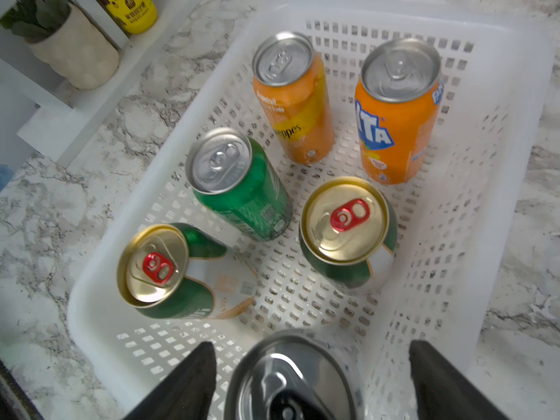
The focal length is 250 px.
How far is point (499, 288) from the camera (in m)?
0.221
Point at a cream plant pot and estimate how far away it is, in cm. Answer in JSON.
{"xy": [76, 51], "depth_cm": 37.9}
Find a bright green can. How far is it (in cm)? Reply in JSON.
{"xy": [232, 177], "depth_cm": 17.9}
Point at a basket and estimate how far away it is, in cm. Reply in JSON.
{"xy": [455, 205], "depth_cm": 19.9}
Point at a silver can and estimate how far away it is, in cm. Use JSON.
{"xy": [296, 391], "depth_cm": 9.8}
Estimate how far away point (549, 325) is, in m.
0.205
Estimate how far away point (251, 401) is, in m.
0.098
